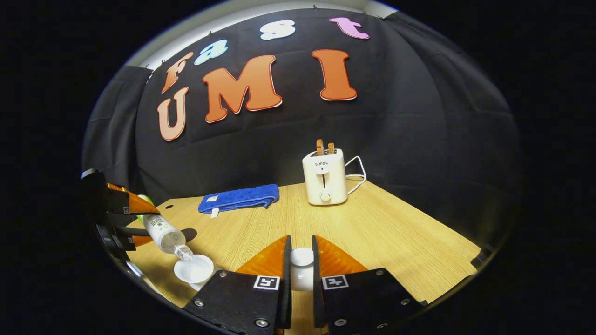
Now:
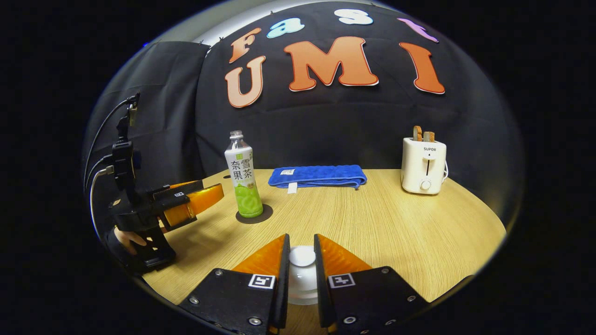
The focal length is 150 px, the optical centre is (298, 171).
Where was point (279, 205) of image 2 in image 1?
[201, 229]
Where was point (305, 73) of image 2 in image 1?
[218, 103]
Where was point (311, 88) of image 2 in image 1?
[223, 118]
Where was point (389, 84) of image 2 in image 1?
[294, 101]
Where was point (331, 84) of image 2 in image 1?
[240, 112]
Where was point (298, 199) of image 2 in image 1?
[217, 222]
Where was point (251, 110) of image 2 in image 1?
[179, 143]
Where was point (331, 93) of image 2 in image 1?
[241, 120]
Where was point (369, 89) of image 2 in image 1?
[275, 110]
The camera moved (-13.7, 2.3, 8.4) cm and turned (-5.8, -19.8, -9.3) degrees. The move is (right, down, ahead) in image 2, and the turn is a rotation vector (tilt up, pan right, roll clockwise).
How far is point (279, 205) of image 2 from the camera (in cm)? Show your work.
Match in image 1: (201, 229)
Lens distortion: too large to triangulate
Depth by eye ≈ 39.9 cm
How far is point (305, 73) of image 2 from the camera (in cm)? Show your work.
Match in image 1: (218, 103)
Lens distortion: too large to triangulate
Depth by eye ≈ 54.4 cm
